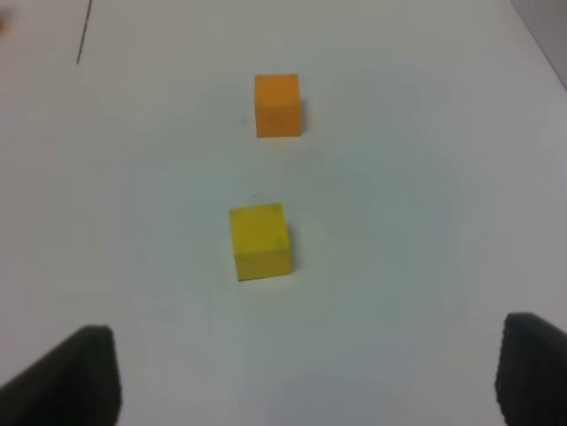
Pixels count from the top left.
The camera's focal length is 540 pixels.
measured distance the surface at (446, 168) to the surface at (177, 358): 11.1in
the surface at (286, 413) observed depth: 13.7in
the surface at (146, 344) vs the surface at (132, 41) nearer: the surface at (146, 344)
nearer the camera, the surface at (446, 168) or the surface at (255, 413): the surface at (255, 413)
